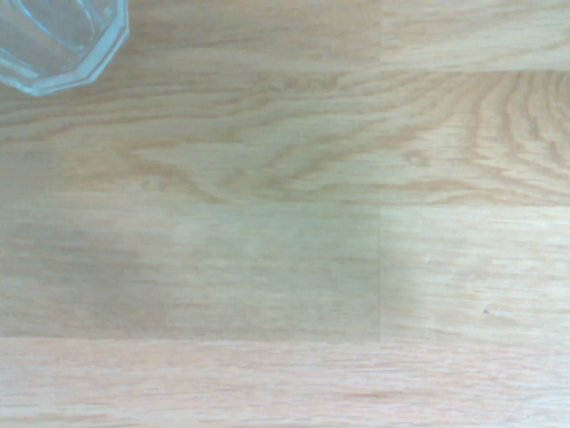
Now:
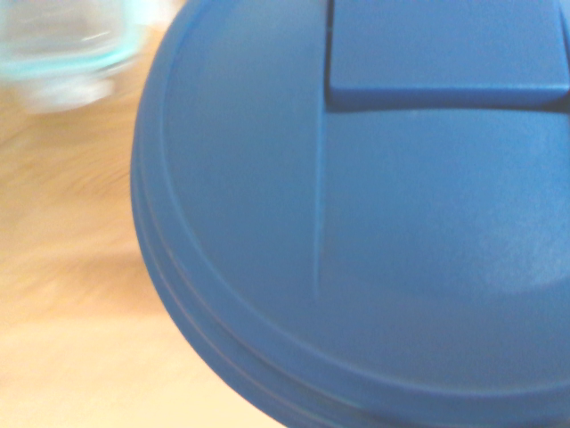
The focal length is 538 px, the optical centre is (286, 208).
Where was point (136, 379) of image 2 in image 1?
out of view
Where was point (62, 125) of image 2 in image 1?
out of view
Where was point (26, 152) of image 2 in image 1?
out of view
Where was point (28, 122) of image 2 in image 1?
out of view
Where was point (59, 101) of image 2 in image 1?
out of view
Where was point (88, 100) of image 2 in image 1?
out of view
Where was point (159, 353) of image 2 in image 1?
out of view
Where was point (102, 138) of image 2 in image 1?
out of view
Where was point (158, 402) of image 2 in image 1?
out of view
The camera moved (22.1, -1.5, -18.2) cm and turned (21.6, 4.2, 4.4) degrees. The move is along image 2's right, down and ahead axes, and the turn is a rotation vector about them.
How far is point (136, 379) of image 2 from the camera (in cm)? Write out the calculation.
Same point in image 1: out of view, so can't triangulate
Estimated depth ≈ 37.4 cm
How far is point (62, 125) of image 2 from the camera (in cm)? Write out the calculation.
Same point in image 1: out of view, so can't triangulate
Estimated depth ≈ 44.8 cm
